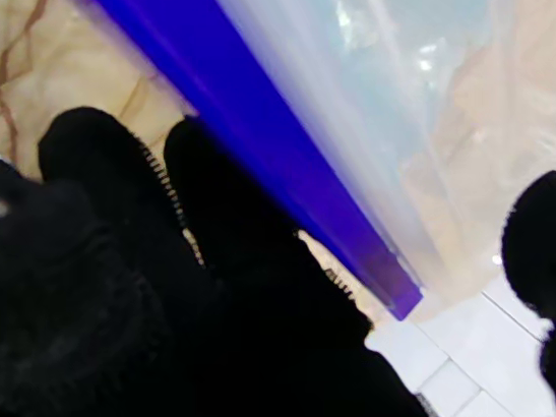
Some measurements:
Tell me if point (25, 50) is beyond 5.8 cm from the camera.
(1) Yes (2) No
1
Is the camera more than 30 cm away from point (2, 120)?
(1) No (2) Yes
1
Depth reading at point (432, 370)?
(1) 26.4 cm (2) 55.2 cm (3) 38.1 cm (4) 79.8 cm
3
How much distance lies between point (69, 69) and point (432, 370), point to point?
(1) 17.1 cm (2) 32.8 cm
2
